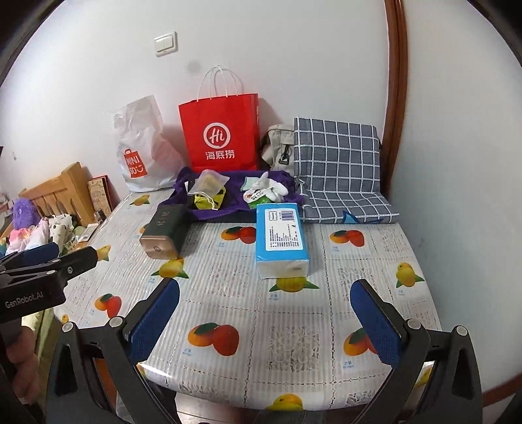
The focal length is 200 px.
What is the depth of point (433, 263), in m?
0.423
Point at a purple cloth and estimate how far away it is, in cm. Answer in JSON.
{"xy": [231, 211], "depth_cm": 45.7}
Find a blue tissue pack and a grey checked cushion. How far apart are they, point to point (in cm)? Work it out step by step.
Blue tissue pack: at (281, 255), depth ≈ 33.1 cm
Grey checked cushion: at (336, 156), depth ≈ 52.6 cm
Gap in the image plane ≈ 29.7 cm
Depth gap = 52.6 − 33.1 = 19.5 cm
Total distance = √(gap in the image plane² + depth gap²) = √(29.7² + 19.5²) = 35.5 cm
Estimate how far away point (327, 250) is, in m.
0.406
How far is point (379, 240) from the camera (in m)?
0.420
